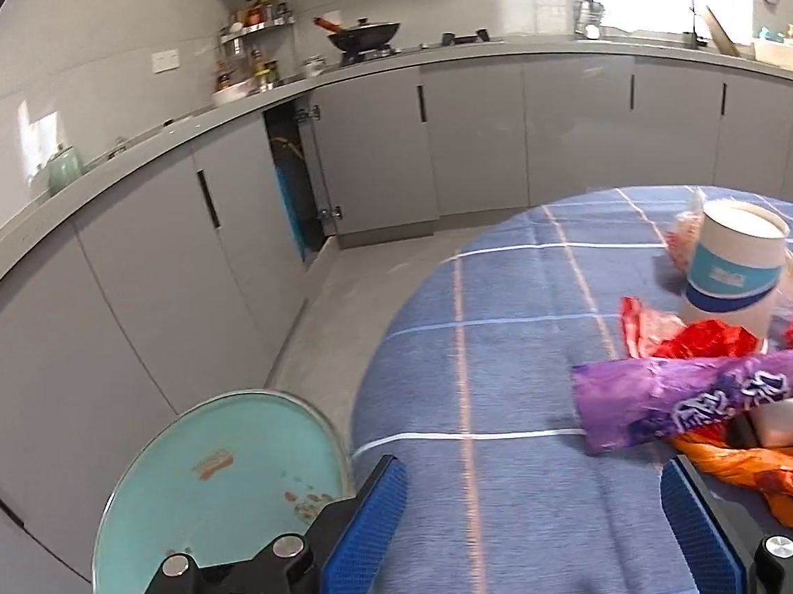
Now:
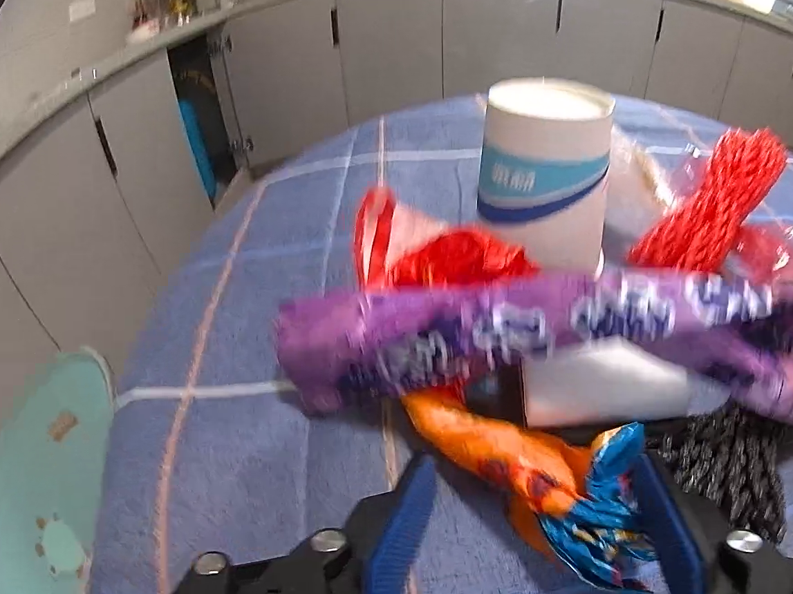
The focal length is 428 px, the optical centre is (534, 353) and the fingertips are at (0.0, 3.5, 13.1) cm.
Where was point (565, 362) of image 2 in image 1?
[784, 406]
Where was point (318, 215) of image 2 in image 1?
[532, 292]
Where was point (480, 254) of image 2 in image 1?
[722, 335]
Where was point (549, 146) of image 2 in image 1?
[753, 255]
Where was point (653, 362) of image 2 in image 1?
out of view
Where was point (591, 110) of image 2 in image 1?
[776, 230]
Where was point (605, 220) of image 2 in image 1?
[765, 305]
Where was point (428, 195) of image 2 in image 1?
[615, 278]
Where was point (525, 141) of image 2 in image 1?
[737, 252]
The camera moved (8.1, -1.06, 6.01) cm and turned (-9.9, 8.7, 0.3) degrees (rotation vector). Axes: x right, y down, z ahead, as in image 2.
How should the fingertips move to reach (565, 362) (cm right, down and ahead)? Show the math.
Same point in image 1: (784, 406)
Lens distortion: too large to triangulate
Depth ≈ 13.6 cm
Right of the camera = (x - centre x) * depth / focal length = (565 - 534) * 13.6 / 428 = 1.0 cm
Down from the camera = (y - centre y) * depth / focal length = (362 - 353) * 13.6 / 428 = 0.3 cm
Offset = (right, down, depth) - fingertips = (1.0, 0.3, 13.6) - (0.0, 3.5, 13.1) = (1.0, -3.2, 0.5) cm
Between the fingers? no
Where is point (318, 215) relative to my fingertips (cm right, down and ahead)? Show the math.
Same point in image 1: (532, 292)
Lens distortion: too large to triangulate
Depth ≈ 21.9 cm
Right of the camera ≈ -12.7 cm
Down from the camera ≈ -8.1 cm
Offset = (right, down, depth) - fingertips = (-12.7, -8.1, 21.9) - (0.0, 3.5, 13.1) = (-12.7, -11.6, 8.8) cm
Between the fingers? no
